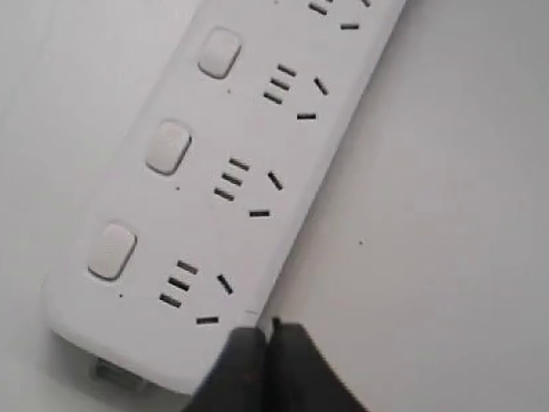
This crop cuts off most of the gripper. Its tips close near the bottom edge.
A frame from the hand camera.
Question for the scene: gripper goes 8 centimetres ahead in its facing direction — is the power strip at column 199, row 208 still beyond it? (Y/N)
Y

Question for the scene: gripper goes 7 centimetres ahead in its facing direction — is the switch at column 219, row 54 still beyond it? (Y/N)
Y

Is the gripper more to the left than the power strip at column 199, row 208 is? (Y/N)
N

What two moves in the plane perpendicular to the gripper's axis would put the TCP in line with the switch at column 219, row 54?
18 millimetres left; 46 millimetres up

